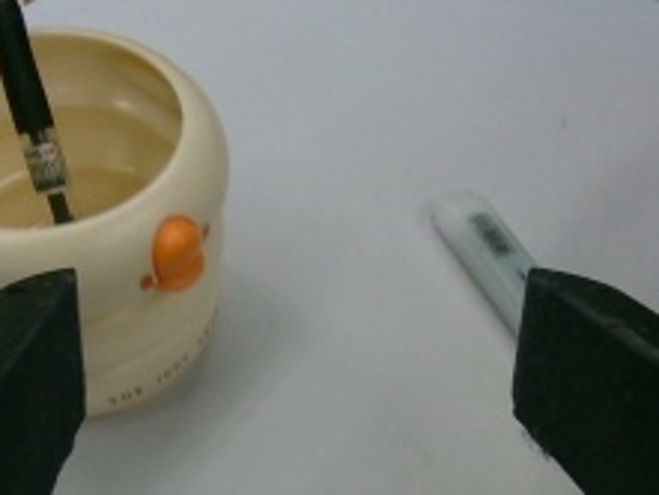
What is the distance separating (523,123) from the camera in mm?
356

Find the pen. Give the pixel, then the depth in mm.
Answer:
(22, 84), 179 mm

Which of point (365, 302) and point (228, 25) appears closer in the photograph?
point (365, 302)

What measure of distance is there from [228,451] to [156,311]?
0.223ft

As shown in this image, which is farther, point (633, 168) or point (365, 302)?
point (633, 168)

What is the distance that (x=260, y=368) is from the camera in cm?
24.5

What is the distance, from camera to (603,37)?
0.416 meters

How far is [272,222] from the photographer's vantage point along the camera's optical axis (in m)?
0.289

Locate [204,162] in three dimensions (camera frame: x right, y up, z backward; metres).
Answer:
(-0.035, 0.023, -0.174)

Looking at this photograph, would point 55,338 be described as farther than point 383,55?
No

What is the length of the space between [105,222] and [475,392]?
16.2 cm

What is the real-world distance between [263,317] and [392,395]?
0.058m

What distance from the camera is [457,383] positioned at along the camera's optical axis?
0.839 feet

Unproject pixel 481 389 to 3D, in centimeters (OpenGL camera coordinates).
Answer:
(5.7, -5.5, -25.6)

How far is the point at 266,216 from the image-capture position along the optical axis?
29.0 centimetres

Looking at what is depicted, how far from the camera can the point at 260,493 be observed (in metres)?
0.216

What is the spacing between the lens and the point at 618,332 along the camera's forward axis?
0.274ft

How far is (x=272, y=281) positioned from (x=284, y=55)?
0.153 m
